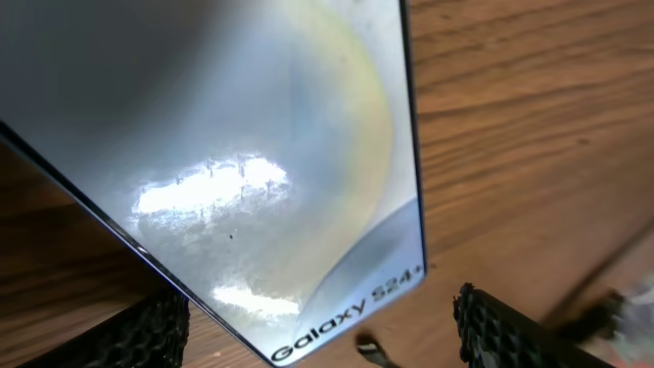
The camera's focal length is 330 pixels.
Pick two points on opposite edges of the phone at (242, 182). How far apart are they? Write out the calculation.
Real span ~ 9.7 cm
Endpoints: (56, 182), (419, 182)
Span in pixels = 419 - 56 = 363 px
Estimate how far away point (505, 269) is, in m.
0.213
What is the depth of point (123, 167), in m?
0.068
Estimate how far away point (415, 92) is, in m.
0.094
